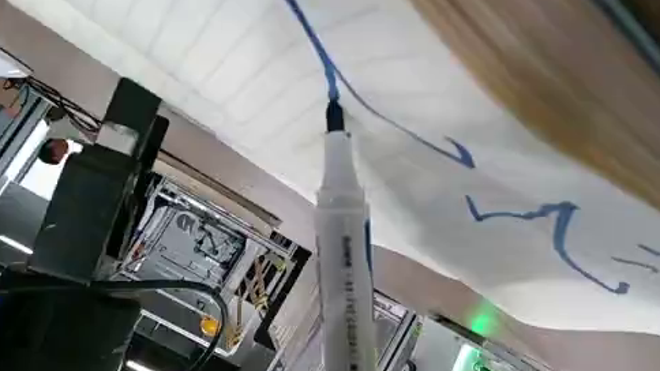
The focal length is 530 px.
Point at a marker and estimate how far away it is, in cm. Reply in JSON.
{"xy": [340, 216], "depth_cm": 12.8}
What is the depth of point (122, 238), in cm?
27.7
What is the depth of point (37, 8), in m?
0.172
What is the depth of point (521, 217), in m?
0.129
